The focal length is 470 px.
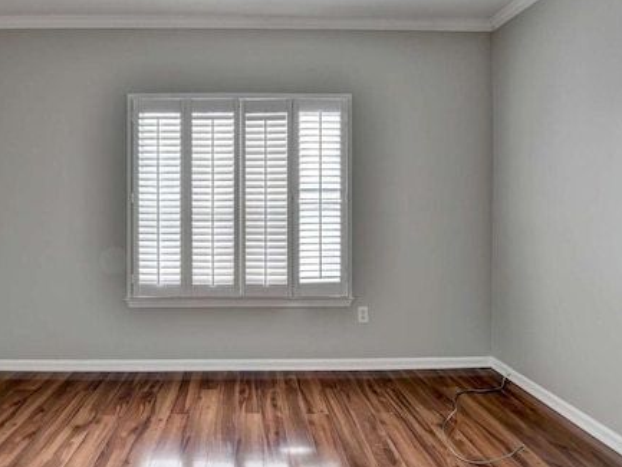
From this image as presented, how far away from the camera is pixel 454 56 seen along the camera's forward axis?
3546 mm

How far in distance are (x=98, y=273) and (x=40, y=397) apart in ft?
2.85

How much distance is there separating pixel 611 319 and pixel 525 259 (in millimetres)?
774

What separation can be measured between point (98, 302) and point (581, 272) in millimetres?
3115

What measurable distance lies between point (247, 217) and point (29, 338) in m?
1.83

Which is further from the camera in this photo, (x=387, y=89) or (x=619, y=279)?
(x=387, y=89)

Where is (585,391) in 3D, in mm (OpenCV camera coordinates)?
(1493, 860, 2792)

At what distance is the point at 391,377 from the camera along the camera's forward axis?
3494mm

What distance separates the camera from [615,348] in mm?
2577

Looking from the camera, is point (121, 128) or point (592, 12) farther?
point (121, 128)

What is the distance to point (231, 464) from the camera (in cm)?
231

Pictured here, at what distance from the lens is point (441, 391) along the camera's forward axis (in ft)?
10.7

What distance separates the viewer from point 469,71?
3568mm

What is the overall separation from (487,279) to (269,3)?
2.54 meters

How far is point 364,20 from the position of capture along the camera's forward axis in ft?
11.2

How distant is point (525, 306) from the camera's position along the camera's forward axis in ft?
10.9

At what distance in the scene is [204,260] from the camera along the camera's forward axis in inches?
129

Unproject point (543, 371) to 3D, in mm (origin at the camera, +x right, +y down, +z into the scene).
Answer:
(1441, 854, 3150)

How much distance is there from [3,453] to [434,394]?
249 cm

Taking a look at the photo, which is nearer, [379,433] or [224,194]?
[379,433]

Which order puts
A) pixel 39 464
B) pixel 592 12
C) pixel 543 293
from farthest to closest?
pixel 543 293 > pixel 592 12 > pixel 39 464

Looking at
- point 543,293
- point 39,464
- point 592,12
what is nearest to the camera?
point 39,464

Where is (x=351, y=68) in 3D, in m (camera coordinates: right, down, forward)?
(0.29, -1.22, 3.46)
